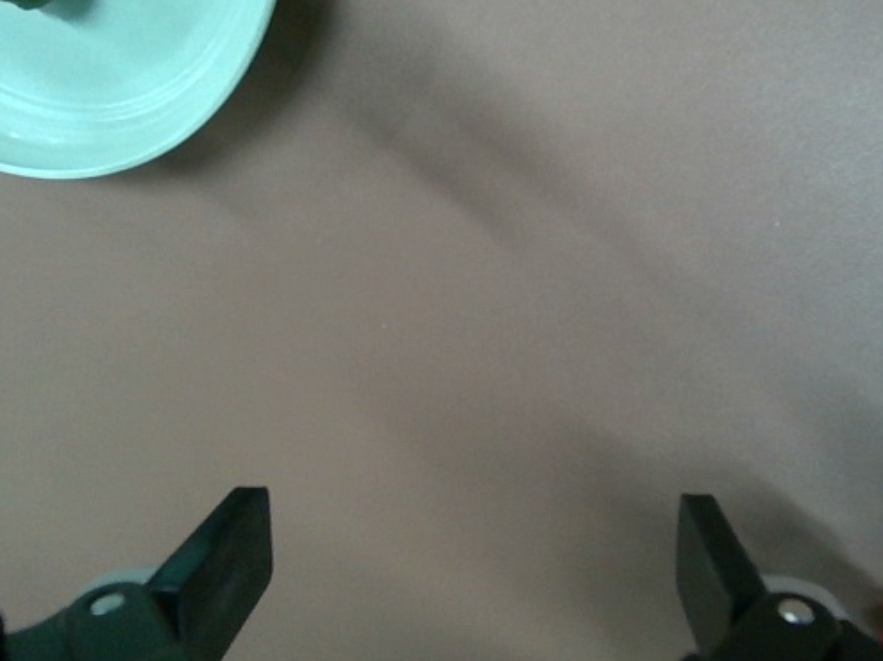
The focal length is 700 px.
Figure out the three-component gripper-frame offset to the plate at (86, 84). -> 15.0 cm to the left / 12.3 cm up / 10.1 cm forward
